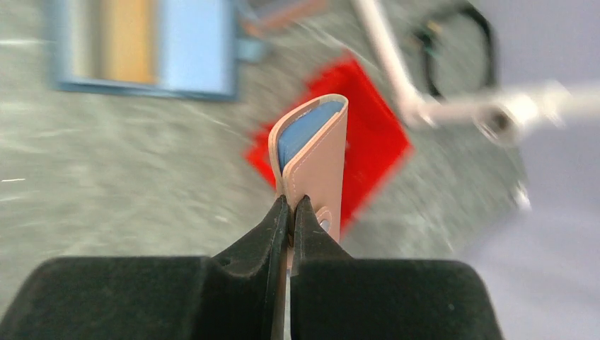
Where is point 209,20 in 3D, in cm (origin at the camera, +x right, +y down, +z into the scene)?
(-9.4, -14.4, 29.8)

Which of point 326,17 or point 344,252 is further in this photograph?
point 326,17

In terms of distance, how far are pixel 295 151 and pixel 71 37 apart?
9.58 inches

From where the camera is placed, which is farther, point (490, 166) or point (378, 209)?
point (490, 166)

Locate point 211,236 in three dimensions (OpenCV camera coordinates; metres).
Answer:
(-0.101, 0.072, 0.327)

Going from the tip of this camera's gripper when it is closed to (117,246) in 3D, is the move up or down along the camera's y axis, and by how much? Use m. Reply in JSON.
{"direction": "down", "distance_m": 0.056}

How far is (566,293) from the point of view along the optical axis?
0.415m

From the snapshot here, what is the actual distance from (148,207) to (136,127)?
78 mm

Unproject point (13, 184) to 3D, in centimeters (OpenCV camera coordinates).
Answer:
(-24.4, 1.3, 25.4)

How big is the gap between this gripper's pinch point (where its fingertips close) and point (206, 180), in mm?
197

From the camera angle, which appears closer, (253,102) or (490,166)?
(253,102)

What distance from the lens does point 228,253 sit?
83mm

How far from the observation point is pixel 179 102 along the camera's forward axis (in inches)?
11.94

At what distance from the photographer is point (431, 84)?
1.429 feet

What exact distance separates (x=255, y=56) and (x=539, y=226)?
1.845 ft

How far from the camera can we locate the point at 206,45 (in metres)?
0.298

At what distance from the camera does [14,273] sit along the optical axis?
258 mm

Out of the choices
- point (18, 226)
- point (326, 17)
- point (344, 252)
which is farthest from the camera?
point (326, 17)

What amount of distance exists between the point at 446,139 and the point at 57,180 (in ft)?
1.580

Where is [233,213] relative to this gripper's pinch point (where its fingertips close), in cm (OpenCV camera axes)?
(-7.3, 3.0, 18.6)

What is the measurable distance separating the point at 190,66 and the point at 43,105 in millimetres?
126

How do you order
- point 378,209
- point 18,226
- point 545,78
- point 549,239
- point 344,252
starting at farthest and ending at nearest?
point 549,239 → point 545,78 → point 378,209 → point 18,226 → point 344,252

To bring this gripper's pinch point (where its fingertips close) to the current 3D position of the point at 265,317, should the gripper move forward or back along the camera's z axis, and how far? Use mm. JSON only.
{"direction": "back", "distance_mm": 94}

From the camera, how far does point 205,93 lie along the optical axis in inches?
11.93

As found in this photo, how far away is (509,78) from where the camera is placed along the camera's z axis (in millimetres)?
496

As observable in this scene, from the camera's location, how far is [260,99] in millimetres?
339

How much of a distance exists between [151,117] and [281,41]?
0.162m
